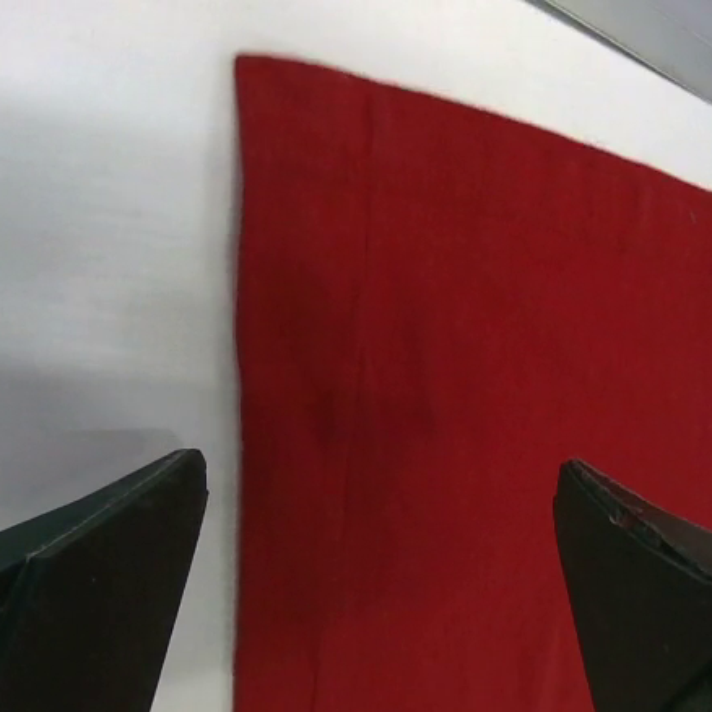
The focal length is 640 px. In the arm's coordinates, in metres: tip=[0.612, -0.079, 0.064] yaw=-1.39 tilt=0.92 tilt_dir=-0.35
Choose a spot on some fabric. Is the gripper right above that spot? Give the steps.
Fabric: at (483, 299)
Where the gripper would land: (312, 444)
Gap right in the picture ≈ 0.059 m
Gap up in the picture ≈ 0.041 m
Picture right, in the arm's axes = (cos(yaw), sin(yaw)) = (cos(-1.39), sin(-1.39)) = (0.180, -0.984)
Picture up, in the arm's axes = (-sin(yaw), cos(yaw)) = (0.984, 0.180)
Move = gap right × picture right + gap up × picture up = 0.059 × (0.180, -0.984) + 0.041 × (0.984, 0.180) = (0.051, -0.051) m
New position = tip + move = (0.612, -0.079) + (0.051, -0.051) = (0.663, -0.130) m
Distance to move = √(0.051² + (-0.051)²) = 0.072 m
Lined up (within 0.02 m)? 0.072 ≥ 0.02, so no
